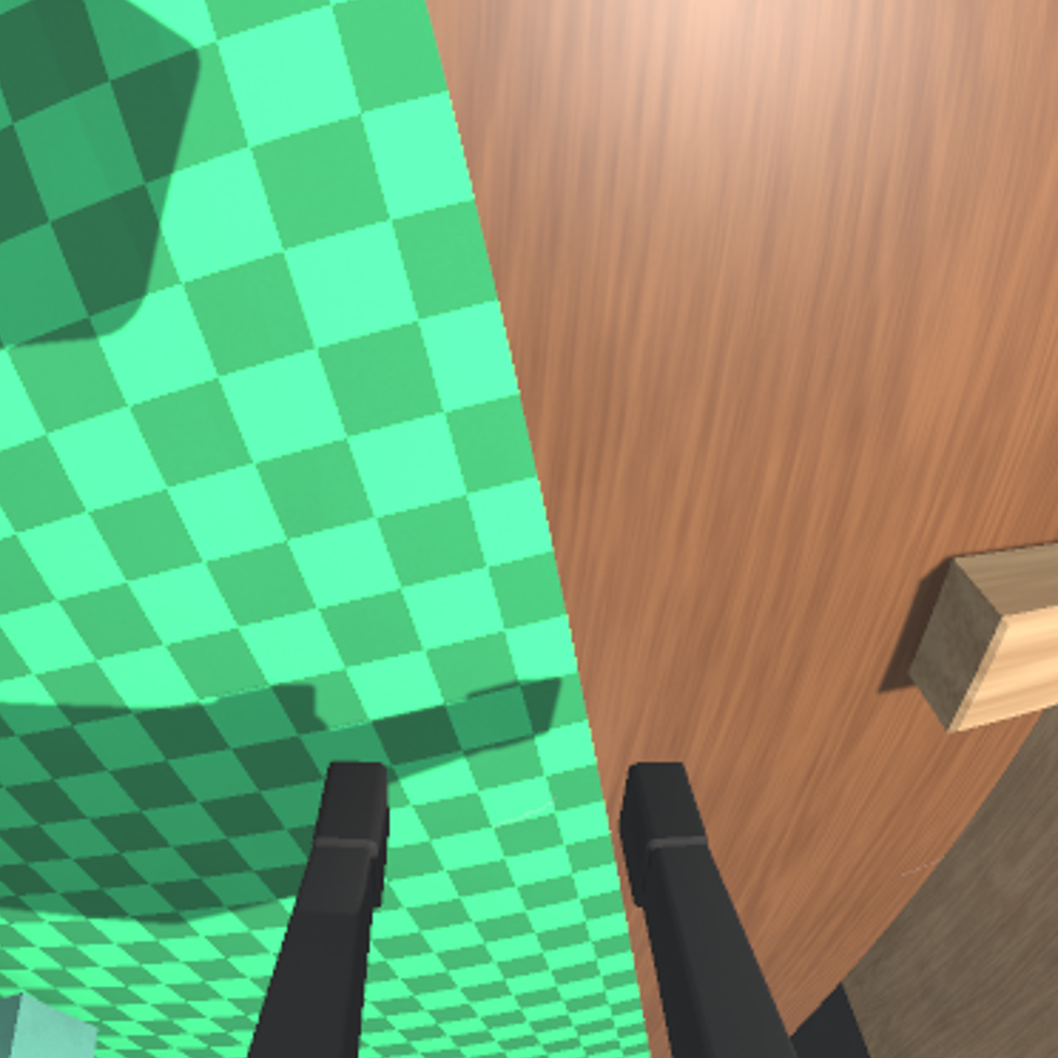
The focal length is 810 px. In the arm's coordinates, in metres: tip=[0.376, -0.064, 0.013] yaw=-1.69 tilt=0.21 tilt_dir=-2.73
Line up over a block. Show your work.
Block: pixel (1016, 632)
Going straight down, the gripper lands at: (484, 671)
Error right in the image ≈ 0.096 m
Error up in the image ≈ 0.015 m
Image right, in the arm's axes = (cos(yaw), sin(yaw)) = (cos(-1.69), sin(-1.69)) = (-0.119, -0.993)
Image up, in the arm's axes = (-sin(yaw), cos(yaw)) = (0.993, -0.119)
Move = error right × image right + error up × image up = 0.096 × (-0.119, -0.993) + 0.015 × (0.993, -0.119) = (0.003, -0.097) m
Target = tip + move = (0.376, -0.064) + (0.003, -0.097) = (0.379, -0.161) m
Distance to move = √(0.003² + (-0.097)²) = 0.097 m
Lined up already (within 0.02 m)? 0.097 ≥ 0.02, so no
